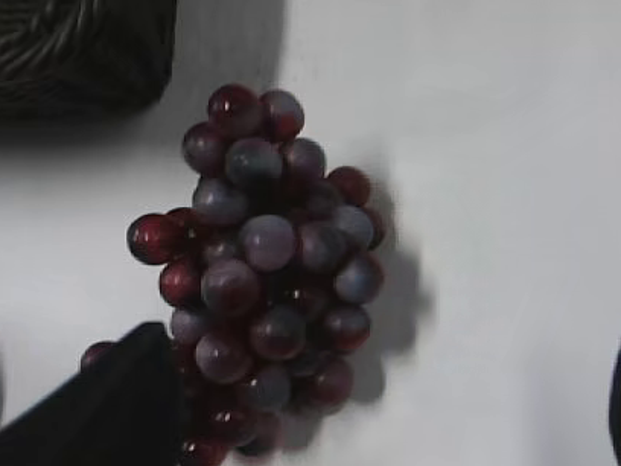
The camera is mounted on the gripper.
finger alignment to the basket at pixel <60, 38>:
Left: 4.4 inches and up: 1.0 inches
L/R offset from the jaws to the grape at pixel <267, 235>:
Left: 1.6 inches
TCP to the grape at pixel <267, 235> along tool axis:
4.7 inches
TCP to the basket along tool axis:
6.5 inches
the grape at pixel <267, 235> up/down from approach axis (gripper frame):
Down: 1.2 inches
